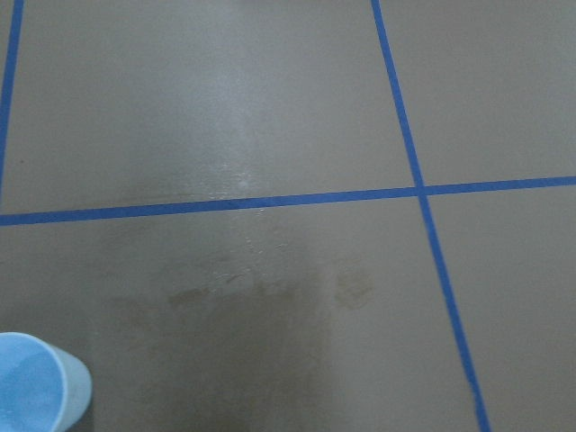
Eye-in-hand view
Question: Of point [394, 252] and point [136, 390], is the latter farther from the camera?
Answer: Nope

Question: So how far away from us is point [554, 368] in this picture? Measure in centimeters.
Answer: About 38.4 cm

Question: Relative to point [19, 364], how far back does point [463, 185] sit? Measure in centimeters.
Answer: About 10.4 cm

Question: Give me the range from the camera to point [15, 103]. Measure in centimeters.
Answer: About 40.5 cm

Question: Estimate the distance that separates point [463, 185] and point [554, 368]. Measure in centimeters.
Answer: About 19.2 cm

